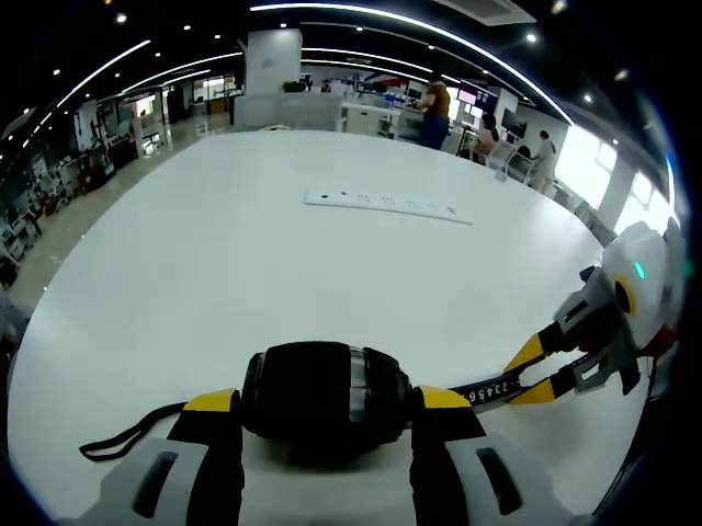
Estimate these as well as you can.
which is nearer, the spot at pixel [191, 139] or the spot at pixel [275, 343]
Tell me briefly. The spot at pixel [275, 343] is closer.
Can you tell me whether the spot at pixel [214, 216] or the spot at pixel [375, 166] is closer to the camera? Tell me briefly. I'd say the spot at pixel [214, 216].
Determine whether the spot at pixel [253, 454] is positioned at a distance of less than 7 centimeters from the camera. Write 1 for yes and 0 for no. 0
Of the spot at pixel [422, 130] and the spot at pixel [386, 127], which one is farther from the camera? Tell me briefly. My answer is the spot at pixel [386, 127].
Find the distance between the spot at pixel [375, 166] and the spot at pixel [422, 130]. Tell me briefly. 237.6 centimeters
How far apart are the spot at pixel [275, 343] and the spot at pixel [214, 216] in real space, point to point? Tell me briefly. About 22.1 centimeters apart.
